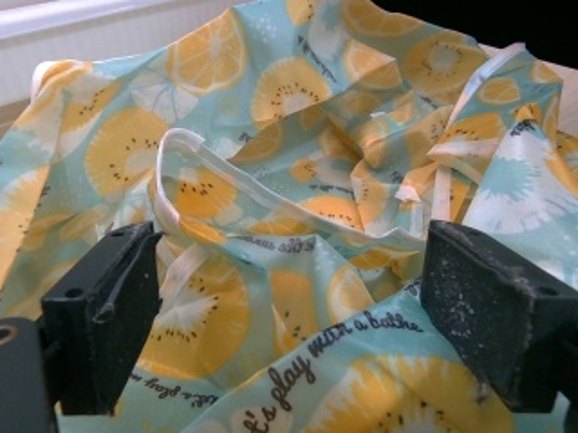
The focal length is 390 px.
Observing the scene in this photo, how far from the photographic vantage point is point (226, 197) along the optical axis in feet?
0.480

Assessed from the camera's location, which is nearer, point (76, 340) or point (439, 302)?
point (76, 340)

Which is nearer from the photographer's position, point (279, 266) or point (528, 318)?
point (528, 318)

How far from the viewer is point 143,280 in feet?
0.271

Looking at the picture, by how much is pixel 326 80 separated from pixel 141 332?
15.9cm

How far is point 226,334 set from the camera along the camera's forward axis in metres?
0.125

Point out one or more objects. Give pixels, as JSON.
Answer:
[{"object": "bag", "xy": [239, 184]}]

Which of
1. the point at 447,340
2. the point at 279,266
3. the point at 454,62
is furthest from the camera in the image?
the point at 454,62

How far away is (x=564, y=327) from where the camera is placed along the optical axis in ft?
0.222

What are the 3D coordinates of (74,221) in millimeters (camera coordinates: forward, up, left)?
(152, -2, 87)

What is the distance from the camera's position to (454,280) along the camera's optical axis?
0.087 metres

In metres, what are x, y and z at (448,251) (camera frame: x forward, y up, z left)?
(0.088, -0.008, -0.035)

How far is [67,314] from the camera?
0.201ft

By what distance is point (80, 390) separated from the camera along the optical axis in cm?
6.4

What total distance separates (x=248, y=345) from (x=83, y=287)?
0.227 feet

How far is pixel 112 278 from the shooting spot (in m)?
0.071

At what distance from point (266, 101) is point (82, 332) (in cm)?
14.9
